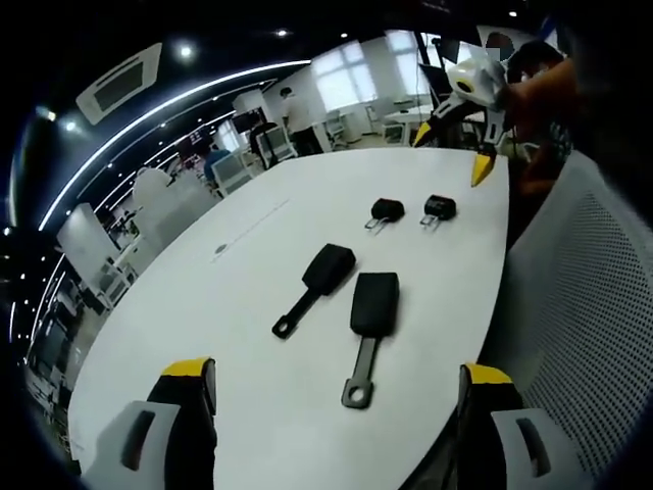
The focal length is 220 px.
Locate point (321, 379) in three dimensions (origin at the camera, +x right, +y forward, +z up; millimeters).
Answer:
(-14, 198, -124)

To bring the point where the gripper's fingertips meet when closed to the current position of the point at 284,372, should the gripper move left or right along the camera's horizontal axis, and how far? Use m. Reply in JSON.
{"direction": "left", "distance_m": 0.061}

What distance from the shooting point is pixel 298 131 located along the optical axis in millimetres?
3227

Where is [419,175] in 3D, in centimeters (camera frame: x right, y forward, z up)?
(20.0, 45.5, 19.8)

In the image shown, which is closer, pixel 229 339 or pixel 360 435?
pixel 360 435

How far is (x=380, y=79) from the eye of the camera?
3105 mm

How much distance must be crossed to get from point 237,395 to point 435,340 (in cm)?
23.4

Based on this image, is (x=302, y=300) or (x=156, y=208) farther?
(x=156, y=208)

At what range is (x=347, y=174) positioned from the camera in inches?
22.79

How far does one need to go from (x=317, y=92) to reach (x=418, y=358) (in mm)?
5409

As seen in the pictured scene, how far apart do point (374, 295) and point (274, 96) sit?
6382 millimetres

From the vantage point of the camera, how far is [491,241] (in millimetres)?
254

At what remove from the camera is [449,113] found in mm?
238

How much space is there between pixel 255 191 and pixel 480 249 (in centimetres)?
74.3

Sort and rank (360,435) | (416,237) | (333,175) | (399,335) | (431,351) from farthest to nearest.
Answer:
(333,175) → (416,237) → (399,335) → (431,351) → (360,435)

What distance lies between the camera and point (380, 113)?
11.276 ft

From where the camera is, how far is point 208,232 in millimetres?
613

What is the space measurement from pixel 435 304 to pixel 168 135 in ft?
22.638

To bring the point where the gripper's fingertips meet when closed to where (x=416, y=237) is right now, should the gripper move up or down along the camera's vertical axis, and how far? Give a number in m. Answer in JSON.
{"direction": "up", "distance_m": 0.091}

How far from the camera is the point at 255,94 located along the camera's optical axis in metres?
4.252

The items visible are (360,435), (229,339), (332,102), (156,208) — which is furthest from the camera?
(332,102)

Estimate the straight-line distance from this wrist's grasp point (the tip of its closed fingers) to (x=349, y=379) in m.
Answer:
0.094

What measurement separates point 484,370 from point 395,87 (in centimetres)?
463.4

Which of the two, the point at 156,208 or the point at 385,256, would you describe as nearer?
the point at 385,256

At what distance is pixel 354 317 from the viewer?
22.2 cm

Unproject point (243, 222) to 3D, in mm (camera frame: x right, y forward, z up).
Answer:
(-257, 560, 103)

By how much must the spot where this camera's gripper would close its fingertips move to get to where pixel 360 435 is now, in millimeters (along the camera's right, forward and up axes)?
(19, 29, -99)
